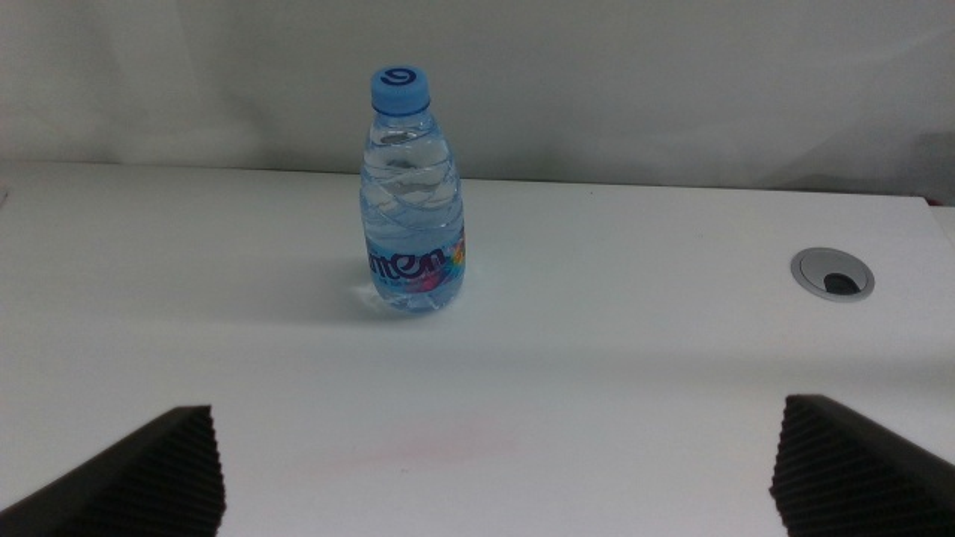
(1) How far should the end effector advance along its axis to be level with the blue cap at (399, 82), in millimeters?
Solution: Around 275 millimeters
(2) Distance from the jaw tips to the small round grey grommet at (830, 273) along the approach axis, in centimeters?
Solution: Around 35.9 centimeters
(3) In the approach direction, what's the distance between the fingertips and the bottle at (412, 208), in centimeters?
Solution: Around 29.3 centimeters
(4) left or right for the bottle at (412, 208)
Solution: Left
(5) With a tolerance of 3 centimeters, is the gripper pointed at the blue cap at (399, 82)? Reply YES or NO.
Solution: NO
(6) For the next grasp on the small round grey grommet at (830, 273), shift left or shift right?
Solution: Right
